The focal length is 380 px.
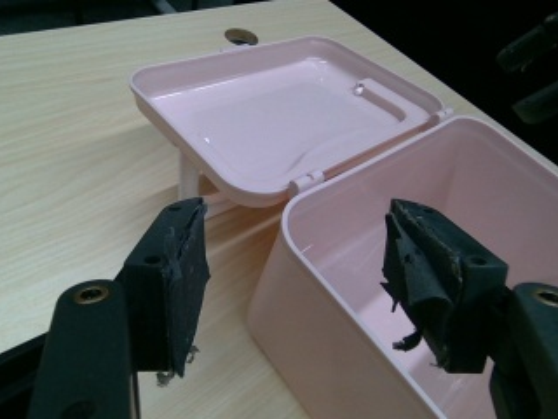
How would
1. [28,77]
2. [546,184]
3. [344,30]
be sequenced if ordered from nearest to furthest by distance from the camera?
[546,184] < [28,77] < [344,30]

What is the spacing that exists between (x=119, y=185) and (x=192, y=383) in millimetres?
180

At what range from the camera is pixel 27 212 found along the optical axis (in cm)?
29.4

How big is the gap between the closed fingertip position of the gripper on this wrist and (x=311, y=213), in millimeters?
116

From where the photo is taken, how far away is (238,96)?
12.31 inches

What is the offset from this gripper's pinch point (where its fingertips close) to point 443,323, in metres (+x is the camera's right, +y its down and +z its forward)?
(0.027, 0.015, -0.038)

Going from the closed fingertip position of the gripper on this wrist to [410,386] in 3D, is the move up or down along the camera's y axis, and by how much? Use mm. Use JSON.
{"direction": "down", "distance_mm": 64}

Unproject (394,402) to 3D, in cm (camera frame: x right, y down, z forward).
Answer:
(5.1, 8.4, 16.7)

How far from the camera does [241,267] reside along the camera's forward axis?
0.31 meters

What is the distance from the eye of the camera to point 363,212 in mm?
306

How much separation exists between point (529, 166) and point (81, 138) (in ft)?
1.26

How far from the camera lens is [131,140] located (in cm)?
36.9

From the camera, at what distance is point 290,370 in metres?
0.24

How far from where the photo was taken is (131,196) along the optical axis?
0.33m

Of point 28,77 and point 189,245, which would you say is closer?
point 189,245

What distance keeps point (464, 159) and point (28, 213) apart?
0.36 metres

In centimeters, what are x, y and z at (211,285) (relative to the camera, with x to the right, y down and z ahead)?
(-5.3, 6.0, 29.7)

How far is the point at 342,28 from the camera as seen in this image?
640 millimetres

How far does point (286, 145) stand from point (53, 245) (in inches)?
7.63

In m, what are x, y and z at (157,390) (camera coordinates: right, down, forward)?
(-0.079, 0.117, 0.242)

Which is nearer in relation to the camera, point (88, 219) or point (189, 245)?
point (189, 245)

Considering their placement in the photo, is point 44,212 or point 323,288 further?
point 44,212

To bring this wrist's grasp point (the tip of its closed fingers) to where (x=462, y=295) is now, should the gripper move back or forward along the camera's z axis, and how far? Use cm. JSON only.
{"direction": "back", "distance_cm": 4.1}

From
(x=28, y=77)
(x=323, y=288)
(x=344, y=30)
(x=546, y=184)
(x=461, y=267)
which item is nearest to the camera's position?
(x=461, y=267)

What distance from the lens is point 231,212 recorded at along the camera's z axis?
34.6cm

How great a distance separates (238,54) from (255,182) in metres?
0.16

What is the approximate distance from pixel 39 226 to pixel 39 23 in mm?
1567
